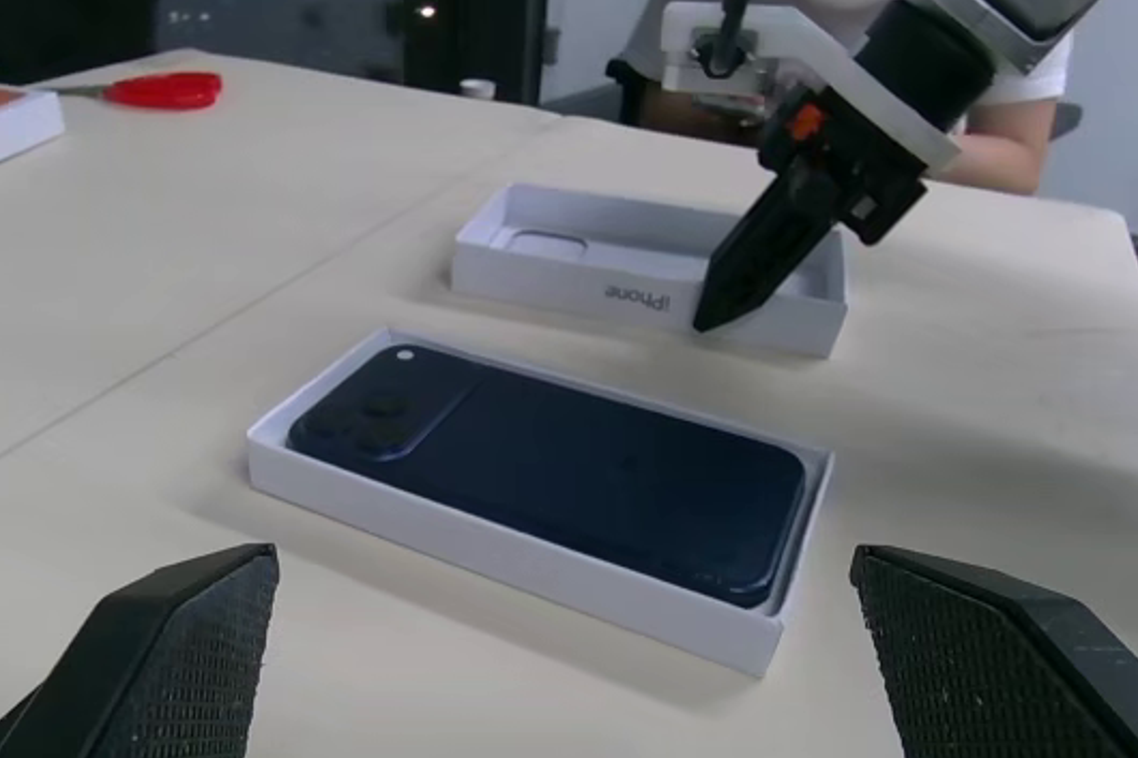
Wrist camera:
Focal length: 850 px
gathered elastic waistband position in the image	Not in view
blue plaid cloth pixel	Can't see any blue plaid cloth
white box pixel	[509, 561]
